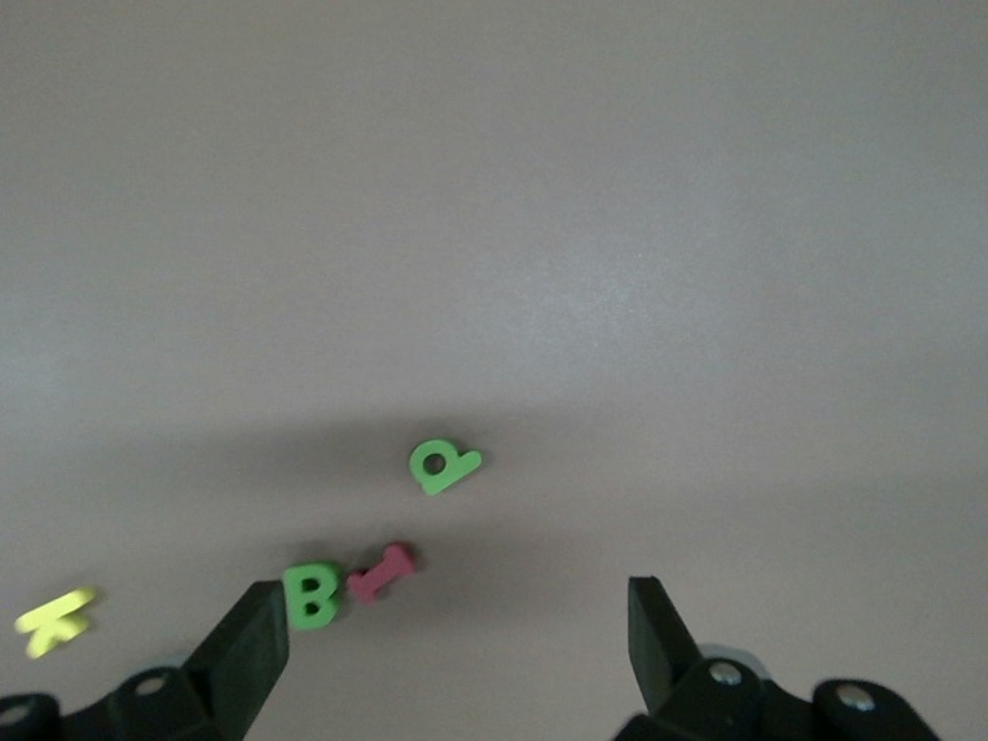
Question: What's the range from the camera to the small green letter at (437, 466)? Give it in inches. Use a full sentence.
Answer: The distance from the camera to the small green letter at (437, 466) is 11.7 inches.

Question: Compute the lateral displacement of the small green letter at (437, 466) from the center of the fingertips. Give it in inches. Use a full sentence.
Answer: The lateral offset of the small green letter at (437, 466) from the gripper fingertips is 0.7 inches left.

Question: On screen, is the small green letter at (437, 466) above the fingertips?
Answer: Yes.

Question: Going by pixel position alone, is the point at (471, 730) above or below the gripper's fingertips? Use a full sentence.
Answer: In the 2D image, the point at (471, 730) is below the gripper's fingertips.

